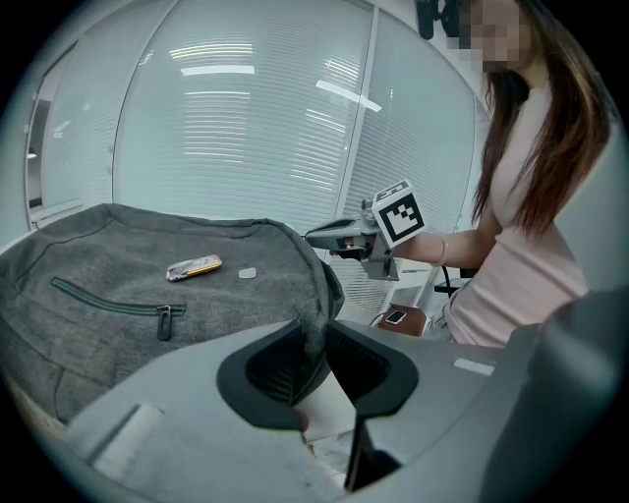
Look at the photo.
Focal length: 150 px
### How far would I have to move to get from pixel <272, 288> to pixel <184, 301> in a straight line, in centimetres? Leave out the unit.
8.8

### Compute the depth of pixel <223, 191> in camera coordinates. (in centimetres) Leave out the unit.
51.6

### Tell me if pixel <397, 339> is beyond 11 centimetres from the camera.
no

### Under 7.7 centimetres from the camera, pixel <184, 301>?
no

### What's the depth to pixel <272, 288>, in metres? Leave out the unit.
0.150

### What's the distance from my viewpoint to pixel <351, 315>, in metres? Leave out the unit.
0.968

